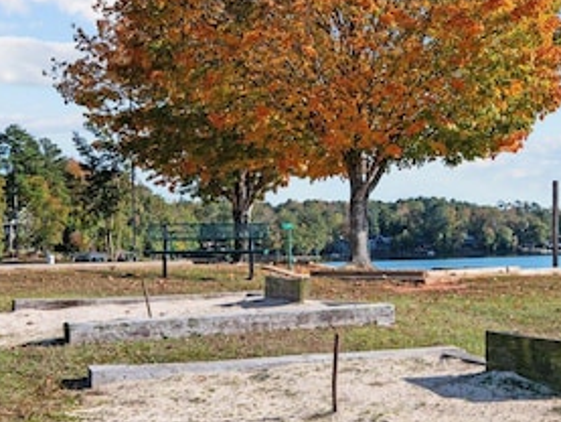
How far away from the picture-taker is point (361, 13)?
20.8m

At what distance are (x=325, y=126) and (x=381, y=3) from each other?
324cm

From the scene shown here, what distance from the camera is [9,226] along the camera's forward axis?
73.4m

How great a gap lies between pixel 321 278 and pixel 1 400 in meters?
12.7

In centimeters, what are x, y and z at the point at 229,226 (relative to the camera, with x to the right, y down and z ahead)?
(-138, 41, 2528)

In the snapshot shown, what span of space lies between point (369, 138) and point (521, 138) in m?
5.42

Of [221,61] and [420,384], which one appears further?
[221,61]

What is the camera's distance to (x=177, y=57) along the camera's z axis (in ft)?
72.6

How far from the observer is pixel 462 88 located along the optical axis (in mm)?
20283

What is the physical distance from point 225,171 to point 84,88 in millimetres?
5176

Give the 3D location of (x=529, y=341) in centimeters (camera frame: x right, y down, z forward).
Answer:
(229, 120, 832)

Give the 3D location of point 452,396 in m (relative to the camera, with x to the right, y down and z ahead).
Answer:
(1.50, 1.61, 7.90)

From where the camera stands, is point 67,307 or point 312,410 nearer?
point 312,410

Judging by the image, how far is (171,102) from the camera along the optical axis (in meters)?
25.0

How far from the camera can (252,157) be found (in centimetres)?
2459

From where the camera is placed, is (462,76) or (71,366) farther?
(462,76)

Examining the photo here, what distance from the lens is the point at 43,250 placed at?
253 ft

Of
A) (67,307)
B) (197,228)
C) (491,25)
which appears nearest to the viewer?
(67,307)

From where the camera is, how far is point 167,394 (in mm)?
8530

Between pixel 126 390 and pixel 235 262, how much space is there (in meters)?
22.1

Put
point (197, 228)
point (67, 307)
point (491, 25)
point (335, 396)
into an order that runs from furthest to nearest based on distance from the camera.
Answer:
point (197, 228) > point (491, 25) > point (67, 307) > point (335, 396)

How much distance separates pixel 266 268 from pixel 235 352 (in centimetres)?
1599

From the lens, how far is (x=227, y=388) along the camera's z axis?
343 inches
